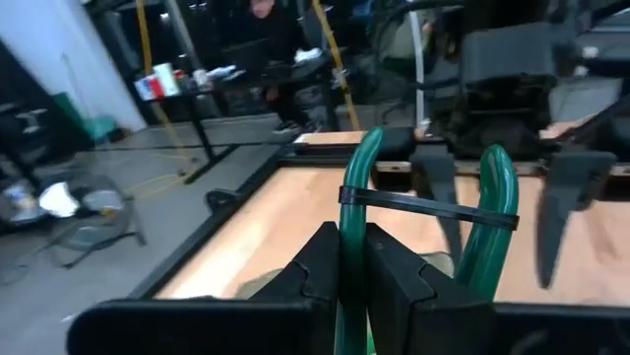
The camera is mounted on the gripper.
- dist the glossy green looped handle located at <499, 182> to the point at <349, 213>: 0.05 m
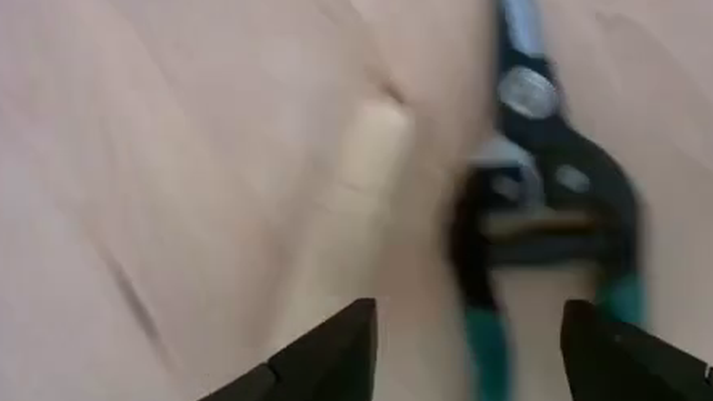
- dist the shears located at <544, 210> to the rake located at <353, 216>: 0.05 m
